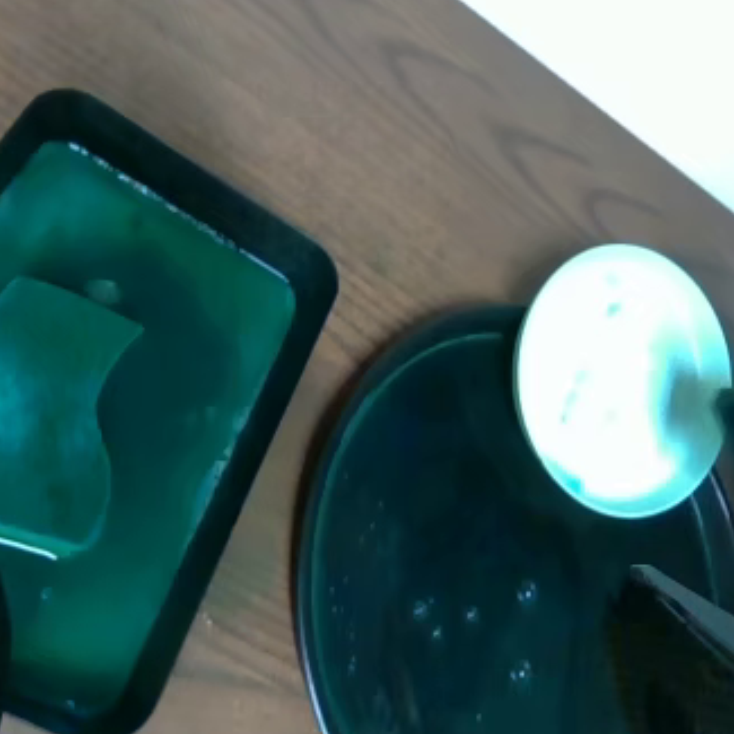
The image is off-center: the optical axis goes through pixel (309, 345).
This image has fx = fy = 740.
1. Give three numbers, x, y, z, in mm: the position of the sponge relative to the camera, with axes x right, y down, z forward.
(-132, 73, 342)
